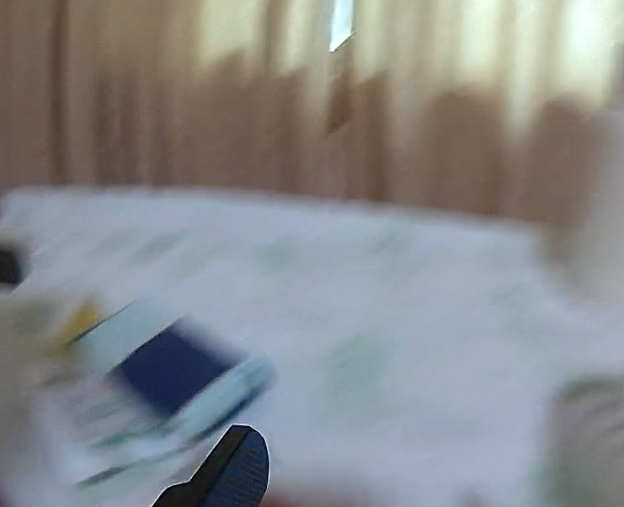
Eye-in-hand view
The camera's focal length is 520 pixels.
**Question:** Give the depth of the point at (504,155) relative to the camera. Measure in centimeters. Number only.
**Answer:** 89.7

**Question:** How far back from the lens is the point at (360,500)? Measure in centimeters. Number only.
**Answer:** 21.9

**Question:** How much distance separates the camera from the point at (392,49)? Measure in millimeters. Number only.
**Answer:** 846

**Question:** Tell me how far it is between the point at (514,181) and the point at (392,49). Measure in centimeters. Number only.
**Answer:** 33.1

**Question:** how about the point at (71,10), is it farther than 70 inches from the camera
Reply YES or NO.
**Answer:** NO

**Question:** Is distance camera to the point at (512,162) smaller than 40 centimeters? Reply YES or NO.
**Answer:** NO

